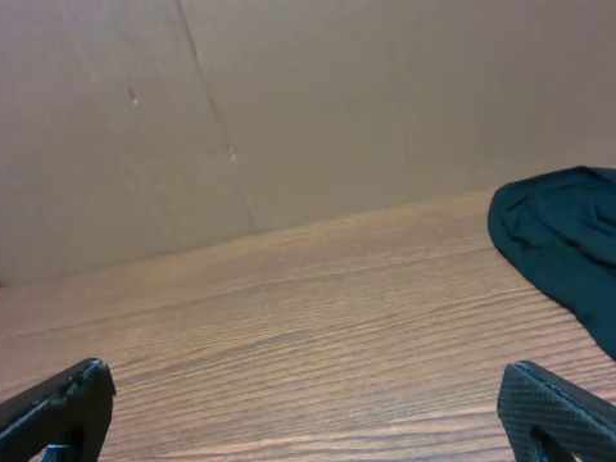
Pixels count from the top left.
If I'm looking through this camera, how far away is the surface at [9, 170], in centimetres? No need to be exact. It's 60 cm away.
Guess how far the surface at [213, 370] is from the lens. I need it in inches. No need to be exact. Maybe 15 in.
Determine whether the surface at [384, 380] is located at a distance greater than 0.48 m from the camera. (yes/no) No
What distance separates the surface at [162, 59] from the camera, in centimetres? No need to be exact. Its depth is about 53 cm.
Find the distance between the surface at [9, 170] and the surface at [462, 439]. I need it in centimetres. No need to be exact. I get 67 cm.
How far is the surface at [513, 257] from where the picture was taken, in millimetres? 438 mm, roughly.
